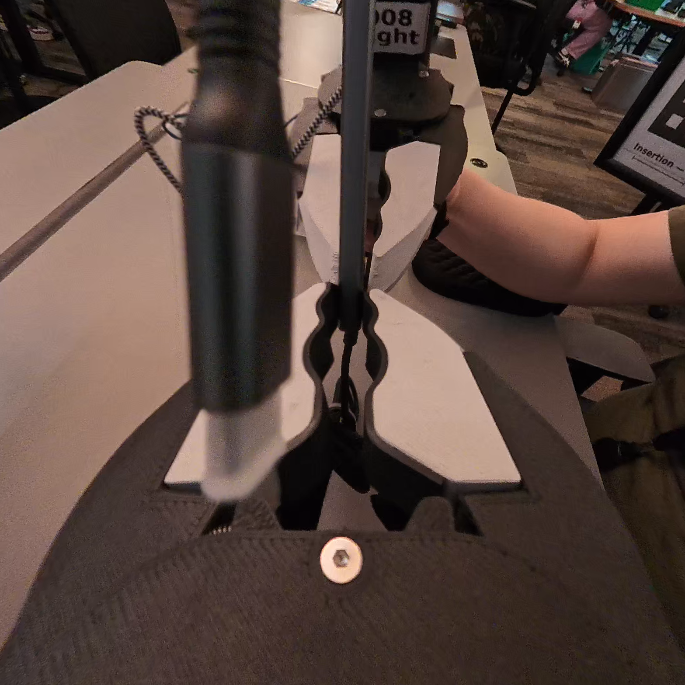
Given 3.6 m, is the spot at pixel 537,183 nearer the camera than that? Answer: yes
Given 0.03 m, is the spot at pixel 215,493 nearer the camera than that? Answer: no
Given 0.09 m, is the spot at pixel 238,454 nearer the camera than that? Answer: yes
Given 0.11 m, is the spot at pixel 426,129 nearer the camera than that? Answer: no
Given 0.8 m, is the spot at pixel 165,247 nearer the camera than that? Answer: yes
